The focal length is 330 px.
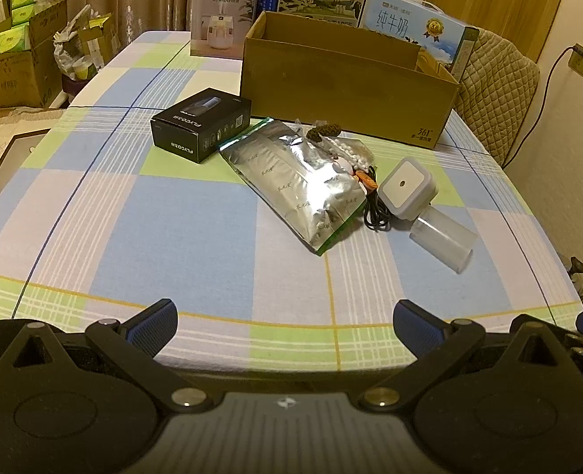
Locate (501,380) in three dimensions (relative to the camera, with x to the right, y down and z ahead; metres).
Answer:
(0.047, 0.033, 0.058)

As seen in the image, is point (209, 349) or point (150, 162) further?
point (150, 162)

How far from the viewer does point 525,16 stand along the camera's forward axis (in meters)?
0.70

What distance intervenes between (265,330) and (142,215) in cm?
17.4

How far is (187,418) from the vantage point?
54 mm

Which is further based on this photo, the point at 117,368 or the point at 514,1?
the point at 514,1

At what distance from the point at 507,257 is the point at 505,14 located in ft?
3.25

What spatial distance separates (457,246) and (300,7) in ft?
1.81

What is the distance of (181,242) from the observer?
306 millimetres

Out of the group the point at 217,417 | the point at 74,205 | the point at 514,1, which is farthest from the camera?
the point at 514,1

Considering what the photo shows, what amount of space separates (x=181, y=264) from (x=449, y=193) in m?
0.38

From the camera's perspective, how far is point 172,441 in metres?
0.05

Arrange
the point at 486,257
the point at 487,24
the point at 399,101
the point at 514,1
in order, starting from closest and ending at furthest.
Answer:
the point at 486,257
the point at 399,101
the point at 514,1
the point at 487,24

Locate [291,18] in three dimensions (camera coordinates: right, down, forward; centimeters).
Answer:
(0.1, -41.1, 52.6)

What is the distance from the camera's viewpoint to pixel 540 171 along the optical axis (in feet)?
2.65

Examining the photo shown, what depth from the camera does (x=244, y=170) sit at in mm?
354

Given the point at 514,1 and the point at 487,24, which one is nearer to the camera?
the point at 514,1

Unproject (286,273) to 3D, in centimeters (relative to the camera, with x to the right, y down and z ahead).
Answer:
(-0.5, 3.4, 30.4)

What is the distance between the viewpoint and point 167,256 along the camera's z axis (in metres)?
0.29

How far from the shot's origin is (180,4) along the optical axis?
1.27 m

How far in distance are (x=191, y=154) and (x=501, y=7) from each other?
1.17m

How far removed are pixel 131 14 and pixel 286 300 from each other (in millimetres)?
1767

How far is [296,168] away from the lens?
1.113 ft
